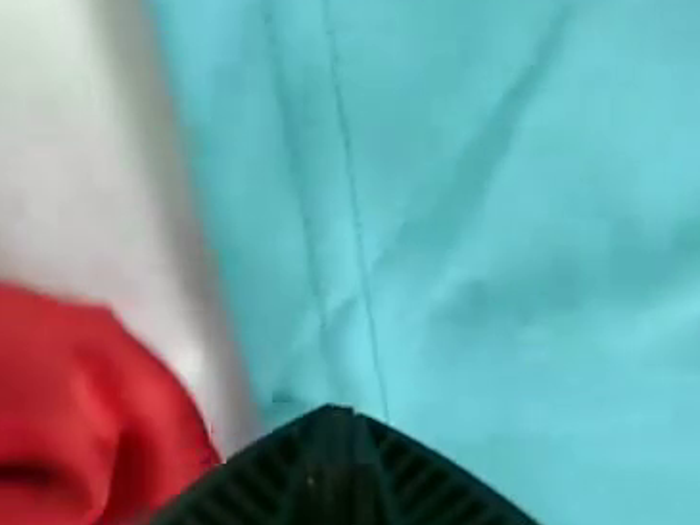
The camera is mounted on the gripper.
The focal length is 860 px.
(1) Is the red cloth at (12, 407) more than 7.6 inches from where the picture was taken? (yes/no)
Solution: No
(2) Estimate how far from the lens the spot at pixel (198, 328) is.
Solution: 6 inches
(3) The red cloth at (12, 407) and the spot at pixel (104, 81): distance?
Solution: 2 inches
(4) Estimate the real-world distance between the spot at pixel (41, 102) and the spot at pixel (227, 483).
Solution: 2 inches
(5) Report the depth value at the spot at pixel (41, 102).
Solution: 5 inches
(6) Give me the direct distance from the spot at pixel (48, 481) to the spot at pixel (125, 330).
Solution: 1 inch
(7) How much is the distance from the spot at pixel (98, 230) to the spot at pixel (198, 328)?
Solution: 1 inch
